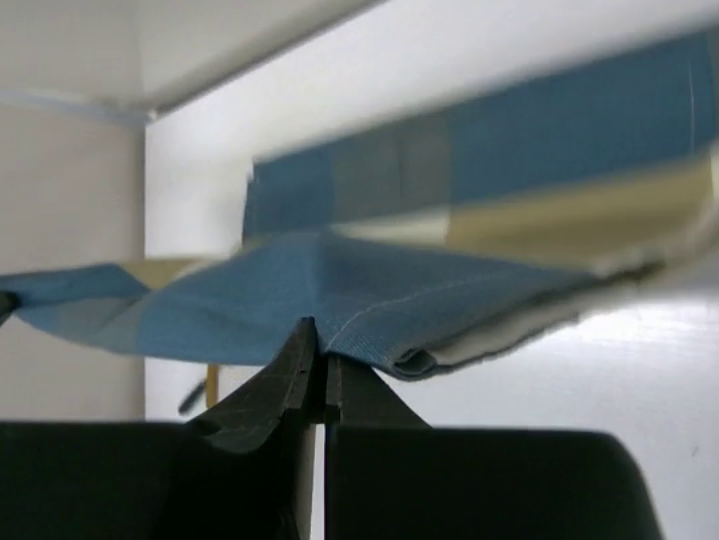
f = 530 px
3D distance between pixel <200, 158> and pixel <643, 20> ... 54 cm.
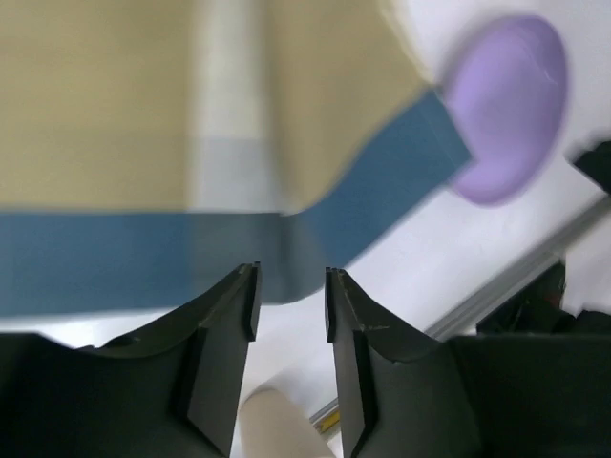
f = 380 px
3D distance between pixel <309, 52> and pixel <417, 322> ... 35 cm.
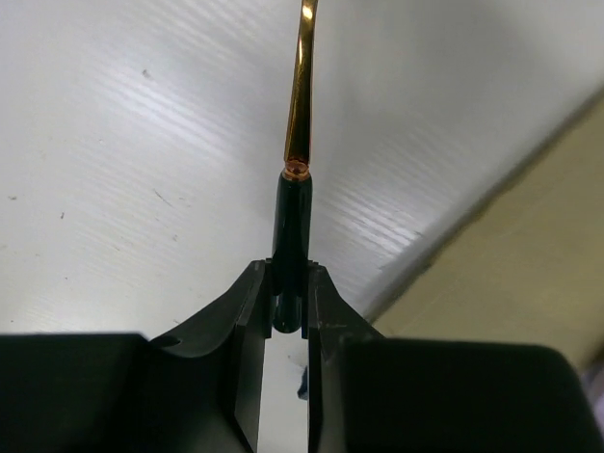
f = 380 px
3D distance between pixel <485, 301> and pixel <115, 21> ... 21 cm.
